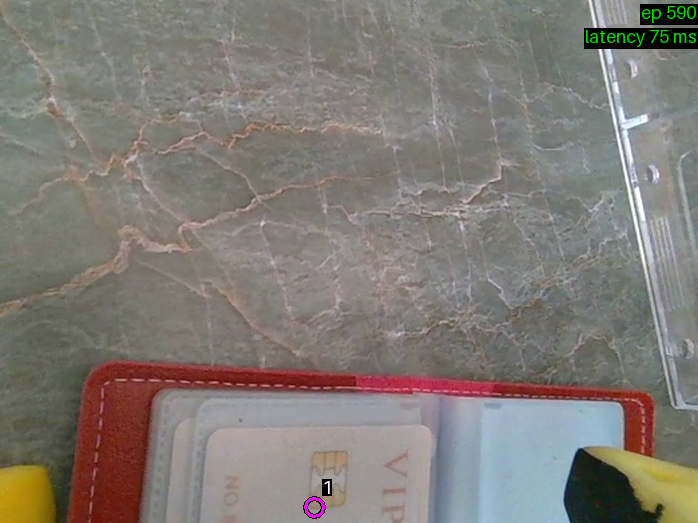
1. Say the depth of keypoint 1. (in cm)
10.7 cm
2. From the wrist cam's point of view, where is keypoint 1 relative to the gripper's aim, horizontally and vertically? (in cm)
0.2 cm right, then 1.6 cm down
